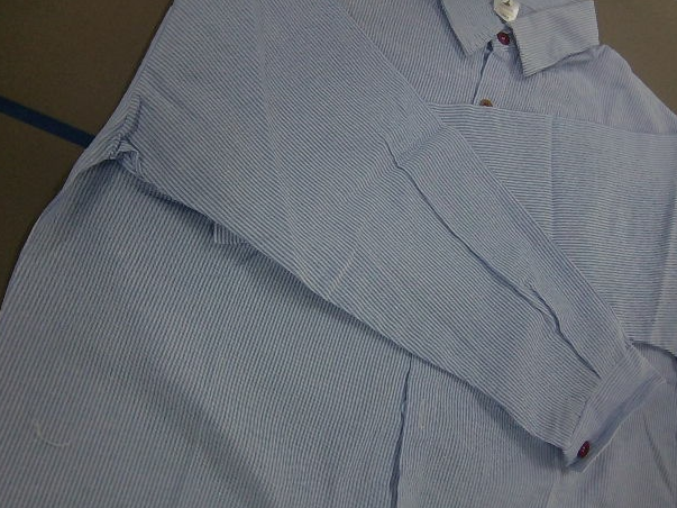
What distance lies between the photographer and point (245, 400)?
1.105ft

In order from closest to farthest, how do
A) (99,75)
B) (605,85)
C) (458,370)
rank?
(99,75), (458,370), (605,85)

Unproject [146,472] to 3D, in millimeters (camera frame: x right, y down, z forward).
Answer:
(-114, 130, 313)

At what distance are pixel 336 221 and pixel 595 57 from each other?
0.312 metres

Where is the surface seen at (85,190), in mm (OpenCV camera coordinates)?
(-159, -40, 331)

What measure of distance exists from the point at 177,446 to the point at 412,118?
289 mm

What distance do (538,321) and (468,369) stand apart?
72mm

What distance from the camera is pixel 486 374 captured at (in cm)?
39.2

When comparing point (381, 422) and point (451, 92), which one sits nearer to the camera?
point (381, 422)

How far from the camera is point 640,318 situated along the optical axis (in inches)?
17.63

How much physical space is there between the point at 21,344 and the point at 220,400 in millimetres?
119

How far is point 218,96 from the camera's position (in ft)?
1.199

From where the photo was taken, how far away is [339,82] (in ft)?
1.306

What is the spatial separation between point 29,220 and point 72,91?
0.291 ft

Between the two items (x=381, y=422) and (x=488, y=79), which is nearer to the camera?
(x=381, y=422)

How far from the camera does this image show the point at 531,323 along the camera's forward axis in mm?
410

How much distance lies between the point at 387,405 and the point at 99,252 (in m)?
0.216

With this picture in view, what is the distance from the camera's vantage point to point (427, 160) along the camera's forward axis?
407 mm

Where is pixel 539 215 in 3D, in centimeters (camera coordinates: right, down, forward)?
(16.9, -3.3, 43.6)

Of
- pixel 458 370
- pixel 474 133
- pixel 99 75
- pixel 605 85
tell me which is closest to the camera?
pixel 99 75

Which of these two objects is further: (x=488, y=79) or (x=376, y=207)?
(x=488, y=79)

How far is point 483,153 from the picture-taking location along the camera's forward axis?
42.8cm

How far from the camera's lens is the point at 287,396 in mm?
347
